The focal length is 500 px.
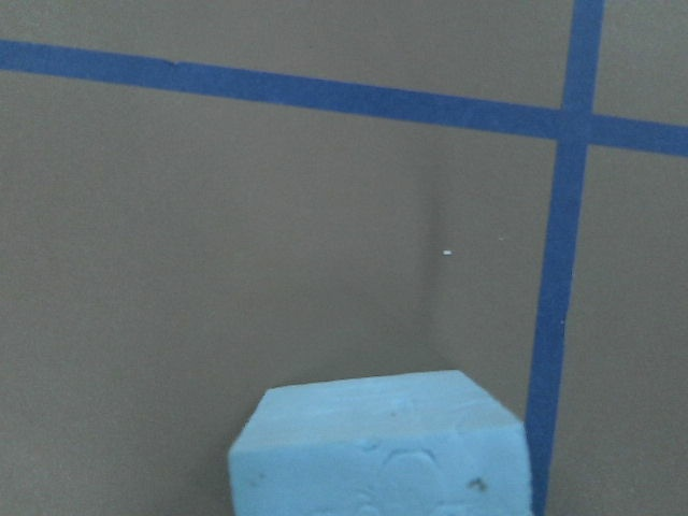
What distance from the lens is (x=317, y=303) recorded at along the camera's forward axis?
160mm

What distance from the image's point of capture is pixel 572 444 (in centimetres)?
15.9

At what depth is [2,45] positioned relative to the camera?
0.162 m

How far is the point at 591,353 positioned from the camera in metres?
0.159

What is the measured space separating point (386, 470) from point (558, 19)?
0.147 m

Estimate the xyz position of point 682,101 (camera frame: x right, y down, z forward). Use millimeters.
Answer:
(109, -51, 160)

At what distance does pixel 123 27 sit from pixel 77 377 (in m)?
0.114

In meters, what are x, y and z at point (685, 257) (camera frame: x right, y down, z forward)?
(0.110, -0.001, 0.160)

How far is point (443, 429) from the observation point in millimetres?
104

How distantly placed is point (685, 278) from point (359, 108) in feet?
0.388

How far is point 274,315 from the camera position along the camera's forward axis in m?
0.160

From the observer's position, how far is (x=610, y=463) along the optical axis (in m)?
0.159

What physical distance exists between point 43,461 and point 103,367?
0.036 m

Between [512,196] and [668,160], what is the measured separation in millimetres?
52

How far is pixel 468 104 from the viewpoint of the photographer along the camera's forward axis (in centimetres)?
16.1

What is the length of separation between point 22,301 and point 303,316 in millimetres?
91

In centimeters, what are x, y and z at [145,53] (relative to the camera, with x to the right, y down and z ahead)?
(-6.4, -6.7, 16.2)

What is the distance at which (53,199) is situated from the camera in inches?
6.33
